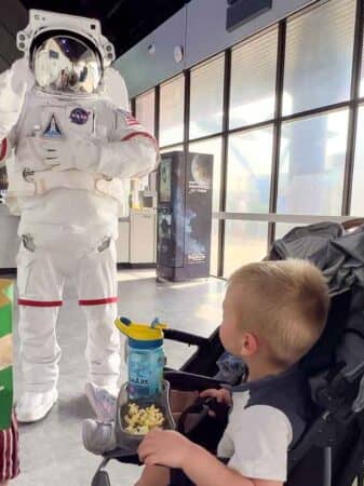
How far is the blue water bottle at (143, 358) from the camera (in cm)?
103.5
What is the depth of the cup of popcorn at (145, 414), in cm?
97.1
